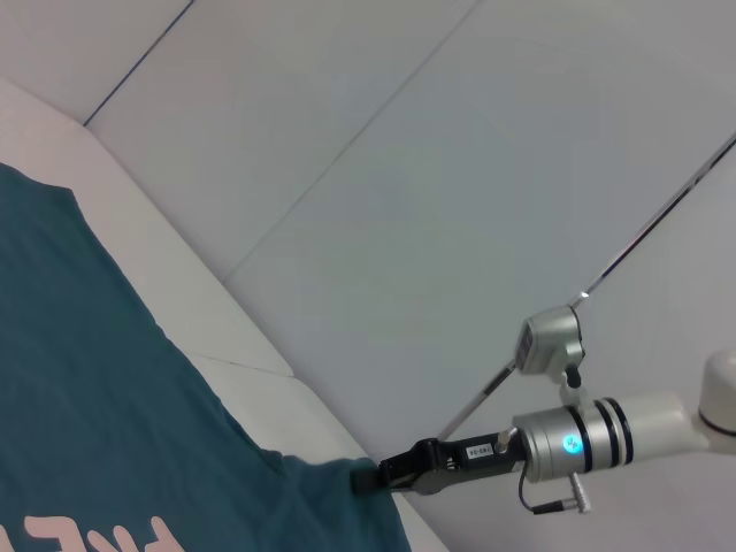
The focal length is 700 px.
farther from viewpoint pixel [568, 115] vs pixel [186, 447]: pixel [568, 115]
pixel [699, 470] distance from viewpoint: 29.6 inches
farther object (pixel [259, 534] | pixel [281, 443]): pixel [281, 443]
